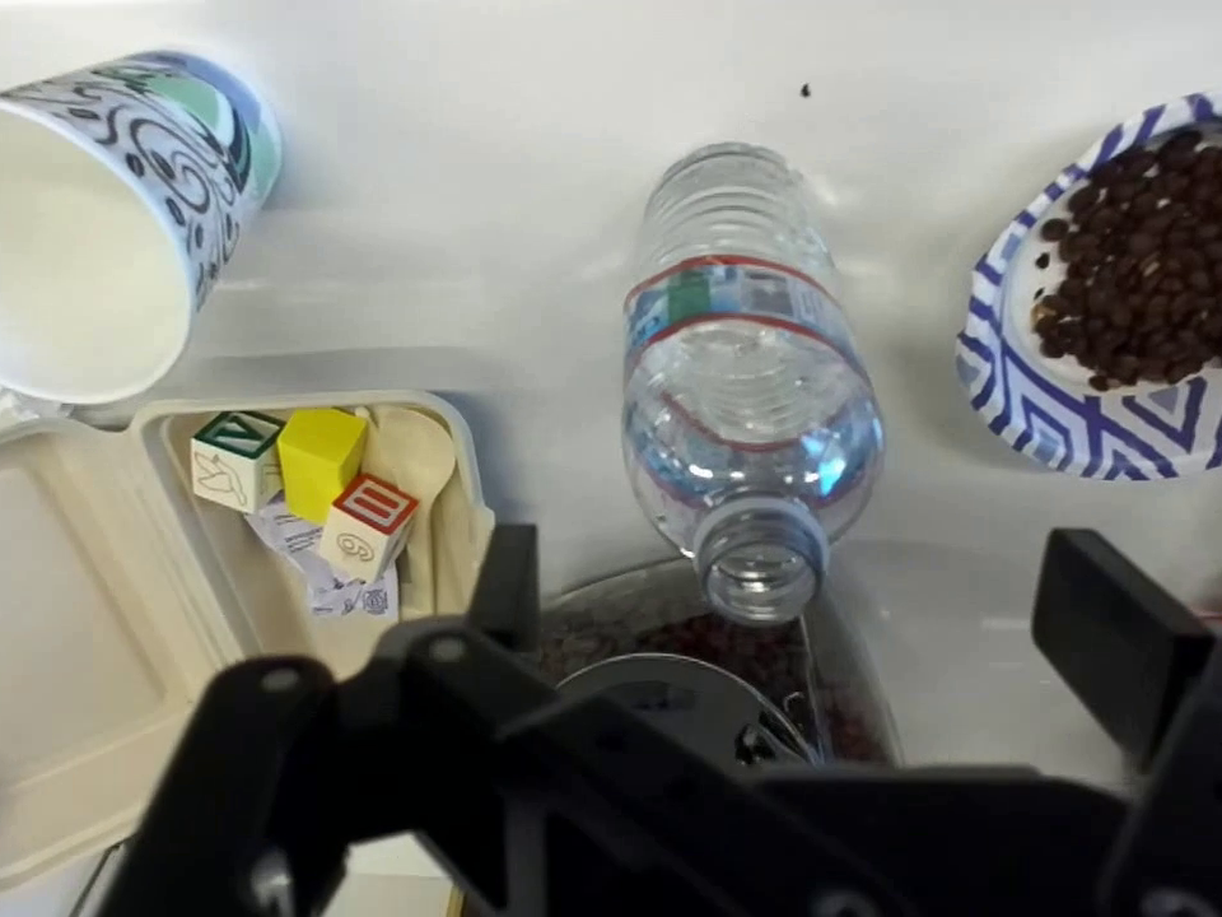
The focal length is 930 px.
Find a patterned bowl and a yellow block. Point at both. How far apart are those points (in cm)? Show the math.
Patterned bowl: at (1147, 431), depth ≈ 35.8 cm
Yellow block: at (322, 437), depth ≈ 38.2 cm
Gap in the image plane ≈ 32.4 cm
Depth gap = 38.2 − 35.8 = 2.4 cm
Distance = √(gap in the image plane² + depth gap²) = √(32.4² + 2.4²) = 32.5 cm
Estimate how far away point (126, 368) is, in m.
0.272
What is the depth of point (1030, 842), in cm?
8.7
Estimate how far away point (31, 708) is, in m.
0.451
